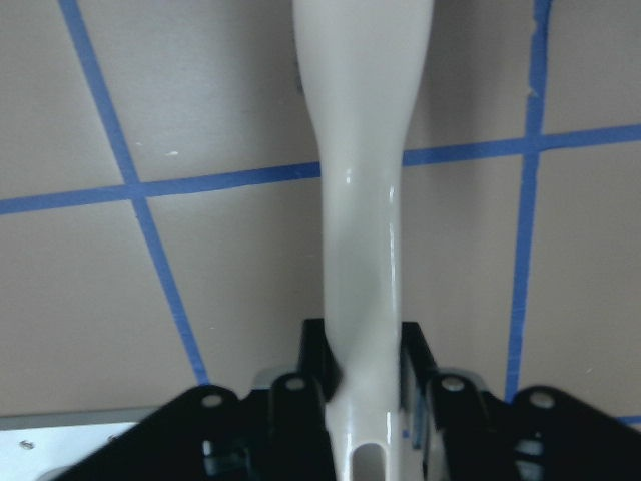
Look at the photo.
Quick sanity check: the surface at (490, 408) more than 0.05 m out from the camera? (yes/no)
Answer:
Yes.
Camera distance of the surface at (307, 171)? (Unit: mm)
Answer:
281 mm.
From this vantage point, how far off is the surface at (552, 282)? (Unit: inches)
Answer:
12.5 in.
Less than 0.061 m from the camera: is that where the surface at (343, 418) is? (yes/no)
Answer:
No.
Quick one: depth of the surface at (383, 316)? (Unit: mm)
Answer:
139 mm.
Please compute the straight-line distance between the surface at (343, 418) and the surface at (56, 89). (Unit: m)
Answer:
0.239 m.
